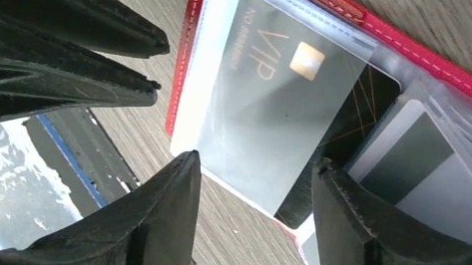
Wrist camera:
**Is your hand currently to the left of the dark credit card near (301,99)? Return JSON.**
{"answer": true}

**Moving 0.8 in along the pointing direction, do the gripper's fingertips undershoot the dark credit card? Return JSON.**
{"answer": false}

